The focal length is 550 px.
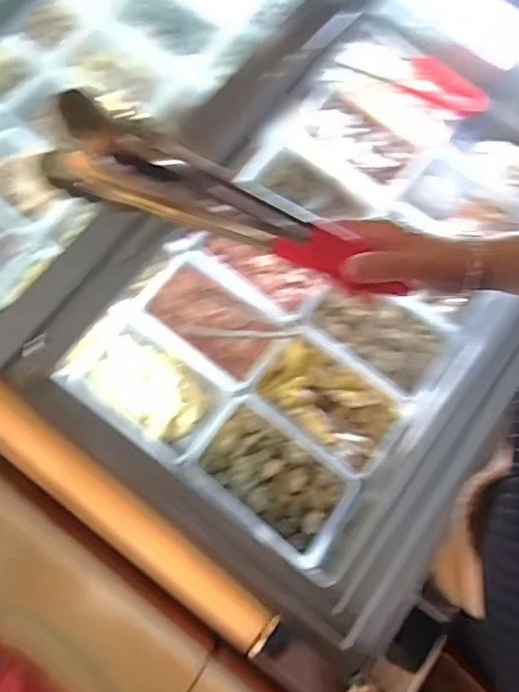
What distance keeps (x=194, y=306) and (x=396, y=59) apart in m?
0.51

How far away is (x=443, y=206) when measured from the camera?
88.4 cm

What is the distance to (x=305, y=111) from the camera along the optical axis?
85.2cm

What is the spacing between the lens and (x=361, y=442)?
2.405 ft

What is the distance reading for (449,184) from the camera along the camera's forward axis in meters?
0.90

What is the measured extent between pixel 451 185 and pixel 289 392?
44.8 centimetres

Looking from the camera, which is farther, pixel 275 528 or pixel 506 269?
pixel 275 528

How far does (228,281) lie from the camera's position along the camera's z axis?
0.78m

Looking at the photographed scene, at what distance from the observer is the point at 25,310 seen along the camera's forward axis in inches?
21.42

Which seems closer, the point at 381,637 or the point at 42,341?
the point at 381,637

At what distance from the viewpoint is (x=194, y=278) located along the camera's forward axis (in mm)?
799

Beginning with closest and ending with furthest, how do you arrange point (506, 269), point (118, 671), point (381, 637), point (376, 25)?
point (118, 671), point (506, 269), point (381, 637), point (376, 25)

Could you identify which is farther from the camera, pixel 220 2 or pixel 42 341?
pixel 220 2

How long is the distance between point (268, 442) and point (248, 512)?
0.10m

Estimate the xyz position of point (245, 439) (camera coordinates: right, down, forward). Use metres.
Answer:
(-0.023, 0.123, 0.740)

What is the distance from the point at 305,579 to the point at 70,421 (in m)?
0.28

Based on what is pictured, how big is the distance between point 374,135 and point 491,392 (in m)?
0.46

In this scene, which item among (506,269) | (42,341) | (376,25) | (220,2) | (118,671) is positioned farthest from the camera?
(220,2)

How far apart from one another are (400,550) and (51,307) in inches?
16.74

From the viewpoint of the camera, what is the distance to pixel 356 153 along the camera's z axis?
0.87 meters

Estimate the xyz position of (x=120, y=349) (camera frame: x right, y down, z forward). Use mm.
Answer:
(-200, 2, 761)

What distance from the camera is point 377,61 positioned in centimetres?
85.9

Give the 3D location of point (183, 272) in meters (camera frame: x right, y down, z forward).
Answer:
(-0.117, -0.112, 0.796)
